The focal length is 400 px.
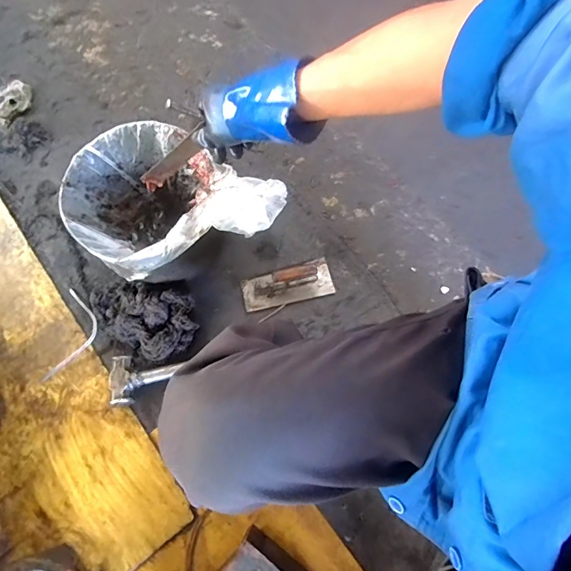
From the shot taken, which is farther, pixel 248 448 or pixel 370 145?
pixel 370 145

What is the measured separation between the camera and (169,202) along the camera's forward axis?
927 mm

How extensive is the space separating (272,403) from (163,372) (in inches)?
21.33

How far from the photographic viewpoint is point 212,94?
517 mm

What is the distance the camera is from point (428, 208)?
0.936 m

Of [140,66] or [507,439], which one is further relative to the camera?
[140,66]

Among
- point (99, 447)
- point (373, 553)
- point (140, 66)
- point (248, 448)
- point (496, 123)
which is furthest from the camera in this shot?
point (140, 66)

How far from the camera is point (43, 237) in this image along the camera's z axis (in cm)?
92.4

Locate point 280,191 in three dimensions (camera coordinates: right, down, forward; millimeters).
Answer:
(-10, -188, 801)

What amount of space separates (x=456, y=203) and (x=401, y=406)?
705 millimetres

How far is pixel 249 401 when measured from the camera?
320mm

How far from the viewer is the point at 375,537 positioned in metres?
0.727

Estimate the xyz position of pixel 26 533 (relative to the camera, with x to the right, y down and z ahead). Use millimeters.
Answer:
(-487, 466, 755)

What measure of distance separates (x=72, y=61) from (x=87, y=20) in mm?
154

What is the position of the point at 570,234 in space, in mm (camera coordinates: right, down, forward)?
(205, -36, 289)

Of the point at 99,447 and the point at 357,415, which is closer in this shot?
the point at 357,415

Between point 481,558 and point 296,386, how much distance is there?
23.0cm

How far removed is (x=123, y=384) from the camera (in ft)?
2.591

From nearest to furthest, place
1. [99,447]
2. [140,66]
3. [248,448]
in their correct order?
1. [248,448]
2. [99,447]
3. [140,66]

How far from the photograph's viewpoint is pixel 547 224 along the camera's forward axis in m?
0.314

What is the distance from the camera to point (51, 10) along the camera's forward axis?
1.135m

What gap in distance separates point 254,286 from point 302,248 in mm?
142

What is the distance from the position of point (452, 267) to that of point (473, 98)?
0.600 m
